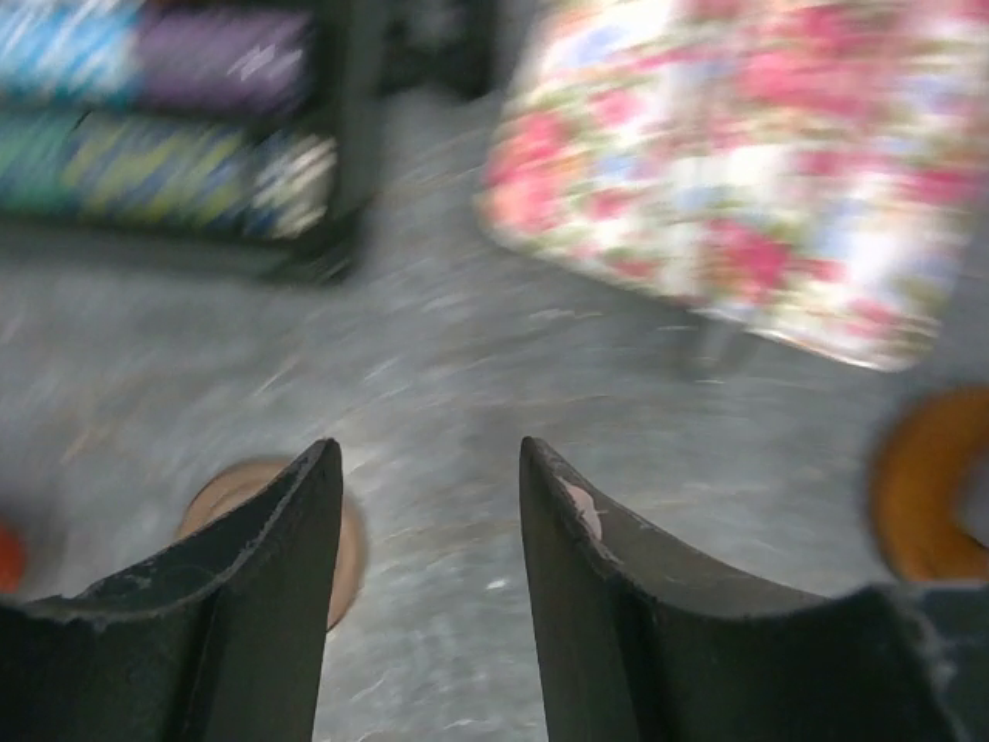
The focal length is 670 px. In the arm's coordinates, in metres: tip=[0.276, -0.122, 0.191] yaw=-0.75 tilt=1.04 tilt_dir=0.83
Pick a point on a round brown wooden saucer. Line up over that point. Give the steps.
Round brown wooden saucer: at (974, 421)
Spot straight below the gripper: (439, 467)
Offset right in the image ~ 0.248 m
Offset up in the image ~ 0.019 m
Image right, in the arm's axes = (cos(yaw), sin(yaw)) = (cos(-0.75), sin(-0.75)) = (0.732, -0.682)
Image up, in the arm's axes = (-sin(yaw), cos(yaw)) = (0.682, 0.732)
Move = offset right * image right + offset up * image up = 0.248 * (0.732, -0.682) + 0.019 * (0.682, 0.732) = (0.194, -0.155) m
Goal = tip + move = (0.276, -0.122) + (0.194, -0.155) = (0.470, -0.277) m
Distance to move = sqrt(0.194**2 + (-0.155)**2) = 0.248 m
Lined up before moving (within 0.02 m)? 0.248 >= 0.02, so no
